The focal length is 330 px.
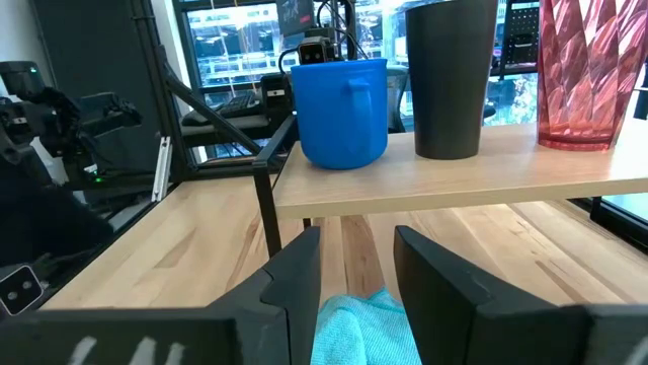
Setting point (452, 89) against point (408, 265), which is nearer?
point (408, 265)

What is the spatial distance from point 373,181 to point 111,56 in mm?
3439

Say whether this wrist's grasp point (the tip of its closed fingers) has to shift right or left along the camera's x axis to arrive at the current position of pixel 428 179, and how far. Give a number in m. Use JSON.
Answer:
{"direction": "right", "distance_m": 0.067}

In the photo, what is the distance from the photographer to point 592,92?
0.915ft

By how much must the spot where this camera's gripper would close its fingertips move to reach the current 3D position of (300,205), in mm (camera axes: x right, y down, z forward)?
(-32, -3, 129)

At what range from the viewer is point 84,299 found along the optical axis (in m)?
0.390

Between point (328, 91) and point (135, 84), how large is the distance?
3.385 m

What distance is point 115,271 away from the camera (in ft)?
1.455

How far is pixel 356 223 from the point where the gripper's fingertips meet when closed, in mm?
402

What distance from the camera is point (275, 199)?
0.249 m

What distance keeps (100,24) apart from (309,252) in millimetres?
3629

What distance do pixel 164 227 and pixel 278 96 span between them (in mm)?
635

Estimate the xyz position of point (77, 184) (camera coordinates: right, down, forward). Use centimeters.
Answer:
(-61.0, 0.2, 78.5)

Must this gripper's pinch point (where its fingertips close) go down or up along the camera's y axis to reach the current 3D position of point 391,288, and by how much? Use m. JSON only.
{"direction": "down", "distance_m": 0.098}

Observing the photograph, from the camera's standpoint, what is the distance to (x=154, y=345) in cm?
3.5

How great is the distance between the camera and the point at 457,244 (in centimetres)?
43.1

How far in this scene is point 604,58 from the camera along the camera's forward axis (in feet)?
0.881

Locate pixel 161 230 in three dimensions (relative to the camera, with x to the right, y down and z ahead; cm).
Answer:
(-28.3, 7.9, 54.8)

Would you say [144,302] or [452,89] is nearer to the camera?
[452,89]

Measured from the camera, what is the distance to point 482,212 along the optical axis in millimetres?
508

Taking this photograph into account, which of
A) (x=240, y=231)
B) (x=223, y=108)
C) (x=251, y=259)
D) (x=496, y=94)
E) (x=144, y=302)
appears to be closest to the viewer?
(x=144, y=302)

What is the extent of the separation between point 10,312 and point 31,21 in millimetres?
3214

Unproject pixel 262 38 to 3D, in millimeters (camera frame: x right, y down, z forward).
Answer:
(-739, -1587, 3585)

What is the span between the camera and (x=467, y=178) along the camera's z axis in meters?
0.256

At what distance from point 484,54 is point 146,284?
17.76 inches

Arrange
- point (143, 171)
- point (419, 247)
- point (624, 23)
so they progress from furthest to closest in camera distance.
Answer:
point (143, 171)
point (624, 23)
point (419, 247)
